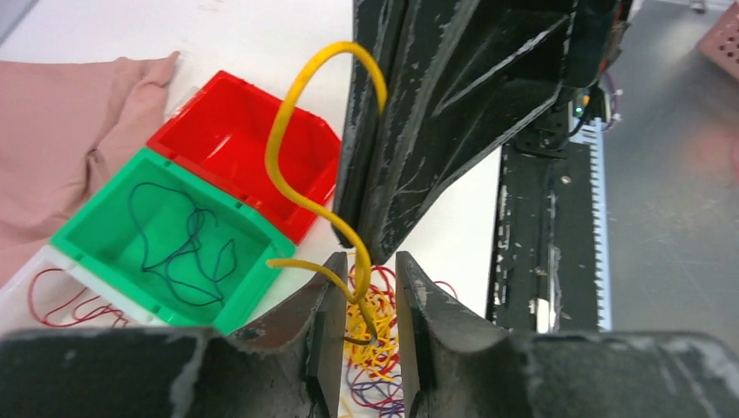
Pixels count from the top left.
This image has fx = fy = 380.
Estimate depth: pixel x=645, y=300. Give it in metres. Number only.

0.415

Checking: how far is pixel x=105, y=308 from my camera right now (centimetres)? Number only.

38.5

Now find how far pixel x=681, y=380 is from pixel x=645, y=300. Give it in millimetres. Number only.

481

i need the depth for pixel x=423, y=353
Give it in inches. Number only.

2.8

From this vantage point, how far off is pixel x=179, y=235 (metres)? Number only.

0.420

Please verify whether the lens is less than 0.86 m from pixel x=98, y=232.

Yes.

